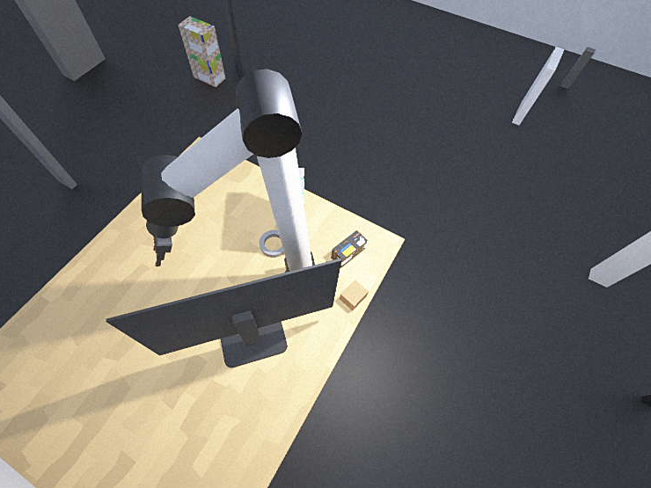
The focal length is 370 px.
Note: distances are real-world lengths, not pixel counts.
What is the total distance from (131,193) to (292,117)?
226.5 centimetres

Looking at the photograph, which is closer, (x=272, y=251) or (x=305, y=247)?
(x=305, y=247)

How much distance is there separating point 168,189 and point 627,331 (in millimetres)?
2632

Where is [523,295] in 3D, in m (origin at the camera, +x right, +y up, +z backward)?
(1.216, -0.320, -2.282)

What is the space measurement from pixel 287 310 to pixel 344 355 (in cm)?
100.7

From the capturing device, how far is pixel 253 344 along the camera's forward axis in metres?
1.271

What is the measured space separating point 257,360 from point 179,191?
710 mm

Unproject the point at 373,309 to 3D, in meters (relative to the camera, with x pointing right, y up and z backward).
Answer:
(0.283, -0.392, -2.191)

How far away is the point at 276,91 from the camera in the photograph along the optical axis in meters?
0.655

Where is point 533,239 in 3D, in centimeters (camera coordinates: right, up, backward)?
(138.5, 2.8, -248.5)

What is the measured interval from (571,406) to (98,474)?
219.0 centimetres

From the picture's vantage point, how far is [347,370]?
2.013 metres

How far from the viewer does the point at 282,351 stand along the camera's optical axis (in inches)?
50.10

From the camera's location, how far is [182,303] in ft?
2.921

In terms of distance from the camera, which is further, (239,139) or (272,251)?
(272,251)

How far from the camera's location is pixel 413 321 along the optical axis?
2168 mm

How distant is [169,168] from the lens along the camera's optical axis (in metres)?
0.758

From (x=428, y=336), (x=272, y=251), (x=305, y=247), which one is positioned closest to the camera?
(x=305, y=247)

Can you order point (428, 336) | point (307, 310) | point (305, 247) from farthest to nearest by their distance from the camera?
point (428, 336) > point (307, 310) > point (305, 247)

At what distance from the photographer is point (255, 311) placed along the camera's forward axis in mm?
1084

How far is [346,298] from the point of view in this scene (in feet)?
4.368

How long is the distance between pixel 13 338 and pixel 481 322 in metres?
2.207

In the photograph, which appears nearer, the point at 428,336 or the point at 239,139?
the point at 239,139
